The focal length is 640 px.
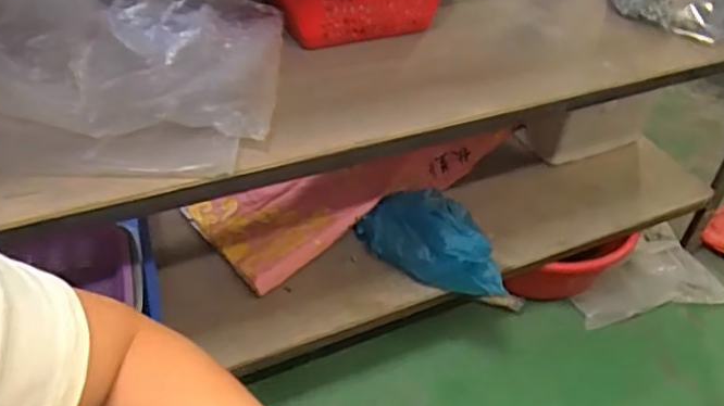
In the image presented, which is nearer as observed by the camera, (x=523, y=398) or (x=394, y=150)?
(x=394, y=150)

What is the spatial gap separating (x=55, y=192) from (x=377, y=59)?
1.726ft

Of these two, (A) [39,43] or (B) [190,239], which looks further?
(B) [190,239]

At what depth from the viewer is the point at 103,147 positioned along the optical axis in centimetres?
76.7

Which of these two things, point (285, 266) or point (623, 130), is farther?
point (623, 130)

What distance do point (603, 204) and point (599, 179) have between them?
6.8 centimetres

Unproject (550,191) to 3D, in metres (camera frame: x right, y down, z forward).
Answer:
(0.396, -0.026, 1.358)

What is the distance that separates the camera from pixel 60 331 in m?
0.29

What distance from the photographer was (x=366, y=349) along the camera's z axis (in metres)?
1.30

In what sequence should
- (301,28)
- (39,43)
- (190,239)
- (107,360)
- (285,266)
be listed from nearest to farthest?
(107,360)
(39,43)
(301,28)
(285,266)
(190,239)

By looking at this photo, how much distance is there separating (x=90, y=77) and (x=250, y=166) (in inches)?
10.90

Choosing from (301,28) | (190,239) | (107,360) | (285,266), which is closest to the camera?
(107,360)

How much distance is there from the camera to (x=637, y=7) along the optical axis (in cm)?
116.7

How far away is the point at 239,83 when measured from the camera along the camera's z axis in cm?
84.4

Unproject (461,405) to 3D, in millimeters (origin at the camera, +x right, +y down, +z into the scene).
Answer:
(191, 389, 1273)

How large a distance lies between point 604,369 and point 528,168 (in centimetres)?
42.9

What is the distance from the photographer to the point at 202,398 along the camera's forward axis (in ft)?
1.06

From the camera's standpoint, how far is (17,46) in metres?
0.77

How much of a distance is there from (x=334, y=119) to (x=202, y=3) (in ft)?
0.97

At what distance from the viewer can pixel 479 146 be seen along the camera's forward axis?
4.503 feet

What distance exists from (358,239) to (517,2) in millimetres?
547

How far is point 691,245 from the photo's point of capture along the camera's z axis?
1.53 metres

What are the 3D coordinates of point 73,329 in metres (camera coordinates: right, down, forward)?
(-0.135, 0.059, 0.299)
